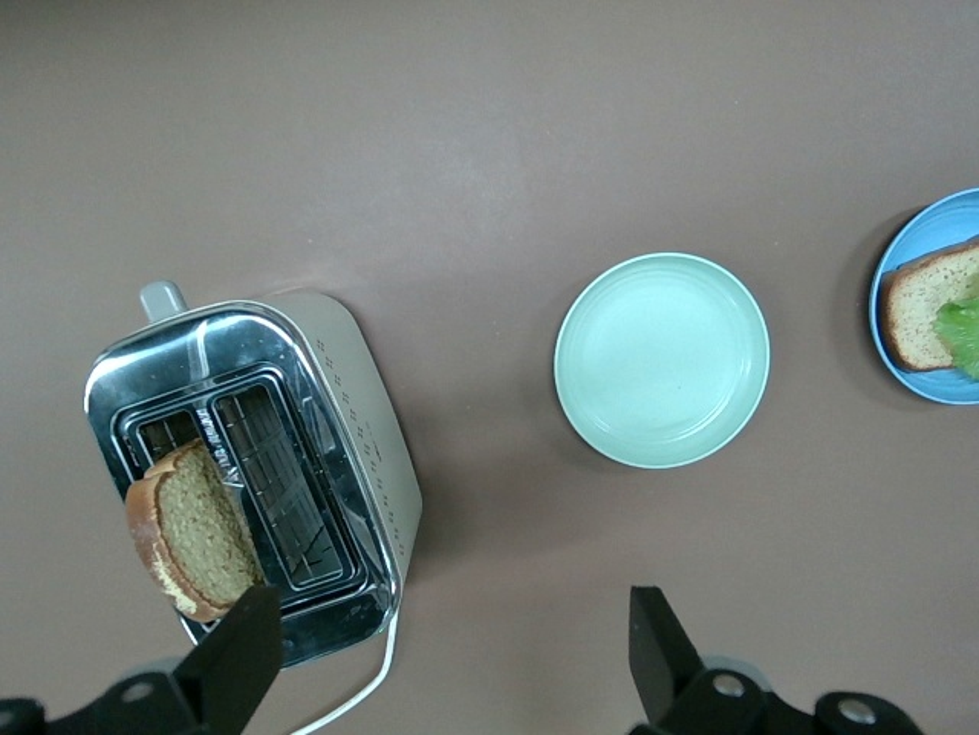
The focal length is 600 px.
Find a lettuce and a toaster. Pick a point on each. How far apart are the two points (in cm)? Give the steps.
Lettuce: at (956, 325), depth ≈ 53.6 cm
Toaster: at (269, 378), depth ≈ 36.9 cm
Offset in the image plane ≈ 56.4 cm
Depth offset = 53.6 - 36.9 = 16.7 cm
Straight-line distance = √(offset in the image plane² + depth offset²) = √(56.4² + 16.7²) = 58.8 cm
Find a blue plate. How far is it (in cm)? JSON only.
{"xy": [943, 225], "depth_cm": 54.3}
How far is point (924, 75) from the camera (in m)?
0.52
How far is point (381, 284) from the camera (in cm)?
54.1
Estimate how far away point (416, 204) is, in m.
0.53
